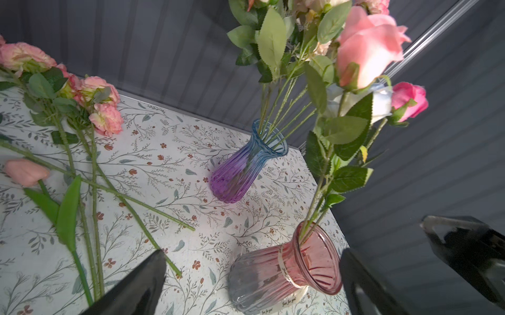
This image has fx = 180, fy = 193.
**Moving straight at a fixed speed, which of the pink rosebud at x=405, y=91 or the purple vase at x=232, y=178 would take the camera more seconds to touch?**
the purple vase

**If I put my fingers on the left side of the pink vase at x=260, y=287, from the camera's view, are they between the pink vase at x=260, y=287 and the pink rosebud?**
no

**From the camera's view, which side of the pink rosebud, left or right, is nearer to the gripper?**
left

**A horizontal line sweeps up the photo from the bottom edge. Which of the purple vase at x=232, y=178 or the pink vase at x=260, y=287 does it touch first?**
the pink vase

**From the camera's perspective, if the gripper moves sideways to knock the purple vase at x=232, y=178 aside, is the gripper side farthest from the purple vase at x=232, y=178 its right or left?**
right

